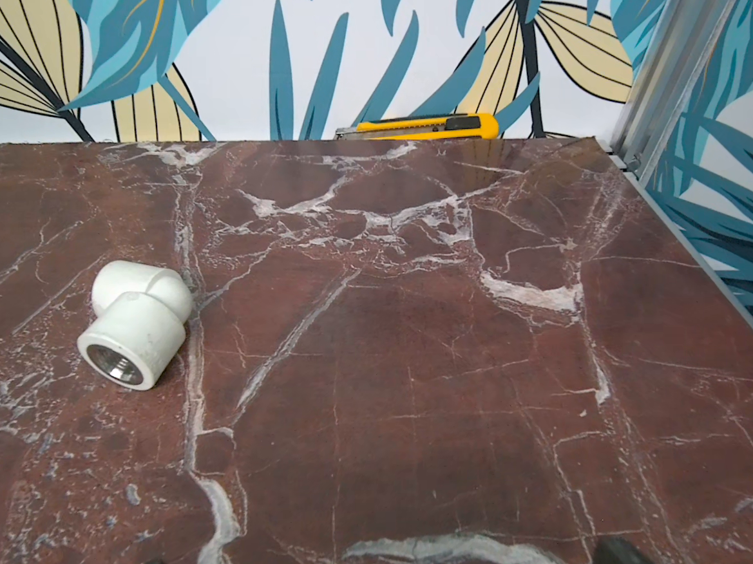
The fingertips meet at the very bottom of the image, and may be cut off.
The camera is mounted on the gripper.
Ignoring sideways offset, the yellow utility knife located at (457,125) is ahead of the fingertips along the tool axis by 0.387 metres.
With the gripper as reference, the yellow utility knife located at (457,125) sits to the right.
